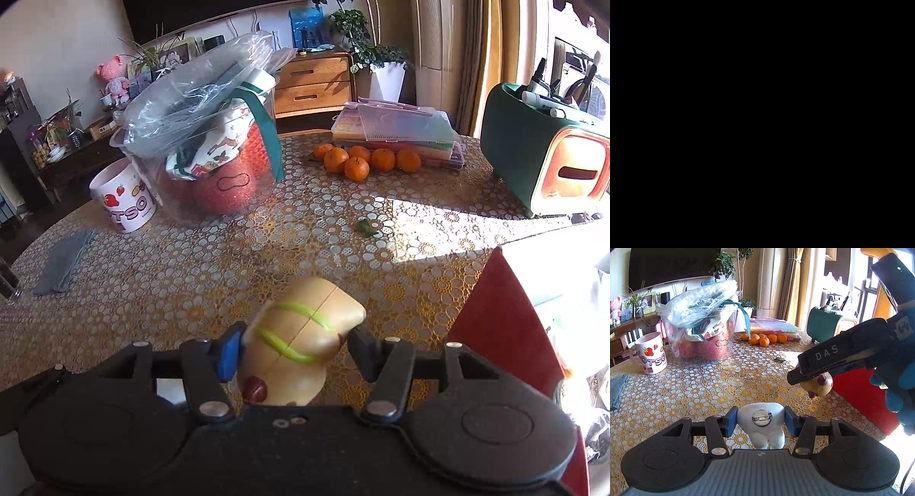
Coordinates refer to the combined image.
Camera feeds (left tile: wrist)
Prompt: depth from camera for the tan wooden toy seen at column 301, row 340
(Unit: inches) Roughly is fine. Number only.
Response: 4

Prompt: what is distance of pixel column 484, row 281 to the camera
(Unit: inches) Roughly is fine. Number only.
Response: 6

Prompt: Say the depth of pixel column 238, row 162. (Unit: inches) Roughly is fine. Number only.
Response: 13

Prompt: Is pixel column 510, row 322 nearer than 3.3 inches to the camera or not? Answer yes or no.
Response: no

